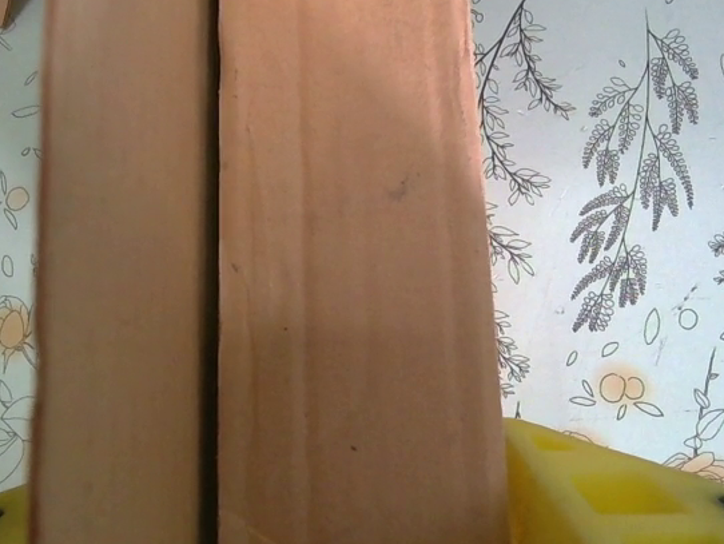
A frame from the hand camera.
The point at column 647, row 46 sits 17.8 cm from the camera.
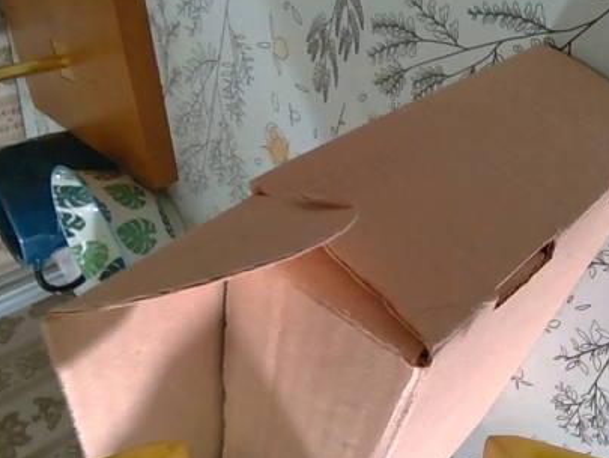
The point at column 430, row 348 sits 8.5 cm from the camera.
